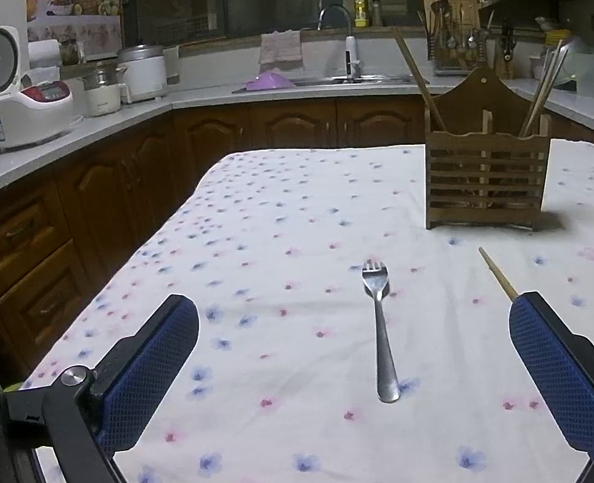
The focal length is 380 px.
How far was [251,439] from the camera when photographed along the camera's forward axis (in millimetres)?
217

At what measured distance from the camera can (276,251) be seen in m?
0.420

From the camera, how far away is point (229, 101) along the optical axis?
4.733ft

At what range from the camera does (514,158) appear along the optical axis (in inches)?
14.25

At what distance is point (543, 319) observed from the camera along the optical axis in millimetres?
82

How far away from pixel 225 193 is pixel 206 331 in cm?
31.7

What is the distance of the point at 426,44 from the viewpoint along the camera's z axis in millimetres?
1632

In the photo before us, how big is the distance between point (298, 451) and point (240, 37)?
2087mm

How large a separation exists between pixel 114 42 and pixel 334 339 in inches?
94.86

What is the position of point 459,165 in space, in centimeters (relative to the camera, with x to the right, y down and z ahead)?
(17.9, -8.2, 38.7)

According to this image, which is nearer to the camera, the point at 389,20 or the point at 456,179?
the point at 456,179

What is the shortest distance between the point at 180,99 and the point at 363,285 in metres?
1.483

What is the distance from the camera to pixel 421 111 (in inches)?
52.00

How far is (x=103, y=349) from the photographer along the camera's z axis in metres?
0.294

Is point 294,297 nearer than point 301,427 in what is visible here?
No

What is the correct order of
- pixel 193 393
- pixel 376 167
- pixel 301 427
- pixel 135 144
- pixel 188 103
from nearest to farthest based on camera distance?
1. pixel 301 427
2. pixel 193 393
3. pixel 376 167
4. pixel 135 144
5. pixel 188 103

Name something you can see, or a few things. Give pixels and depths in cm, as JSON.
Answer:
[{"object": "tablecloth", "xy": [270, 227], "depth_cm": 47.2}, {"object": "fork", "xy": [381, 326], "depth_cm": 29.7}]

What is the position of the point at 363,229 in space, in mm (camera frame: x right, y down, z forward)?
(78, -14, 443)
